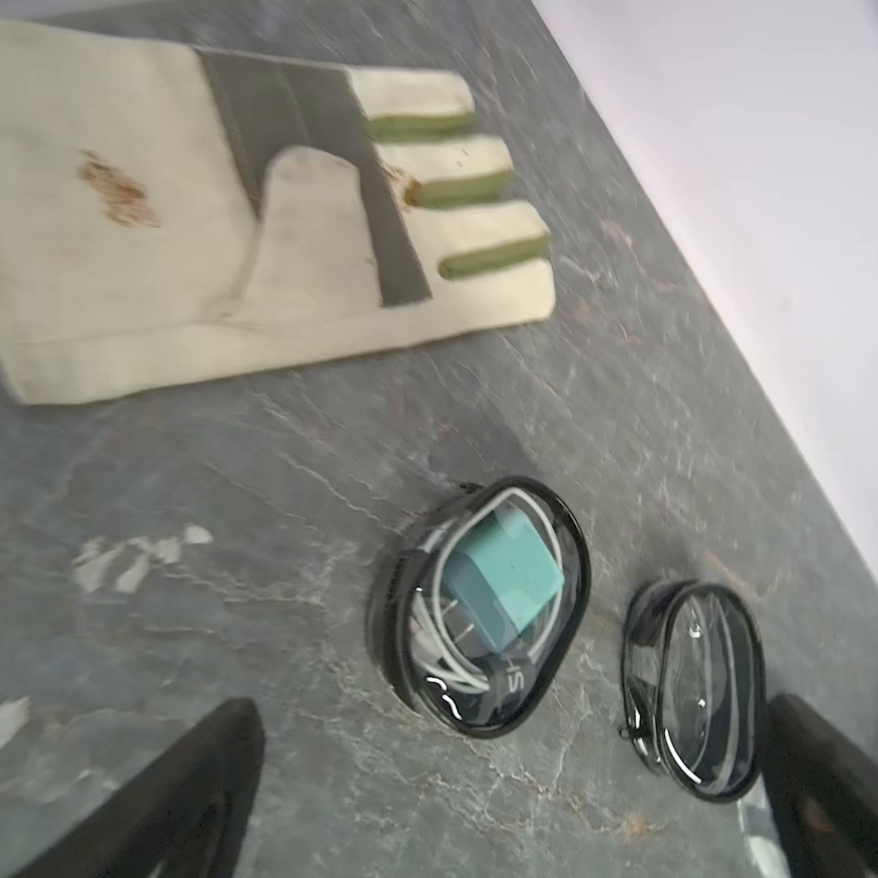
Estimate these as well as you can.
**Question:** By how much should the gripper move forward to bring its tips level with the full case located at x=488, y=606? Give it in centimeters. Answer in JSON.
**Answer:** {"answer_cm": 9.2}

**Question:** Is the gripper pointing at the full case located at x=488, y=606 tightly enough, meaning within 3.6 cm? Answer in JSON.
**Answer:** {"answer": false}

